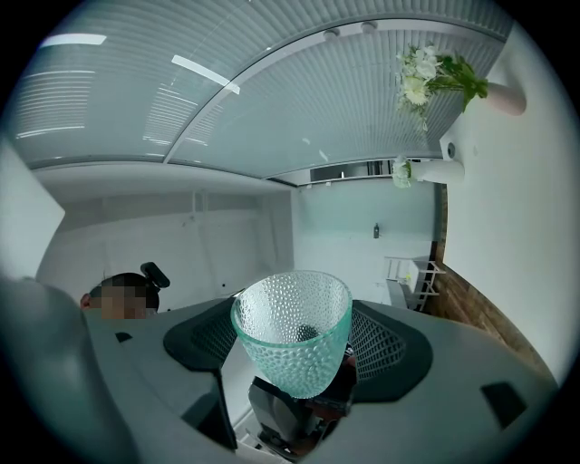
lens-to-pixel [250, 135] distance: 2.2 feet
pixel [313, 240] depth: 8.1 feet
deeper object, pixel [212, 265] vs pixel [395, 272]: pixel [212, 265]
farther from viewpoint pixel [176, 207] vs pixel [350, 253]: pixel [350, 253]
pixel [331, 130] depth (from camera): 2.1 feet
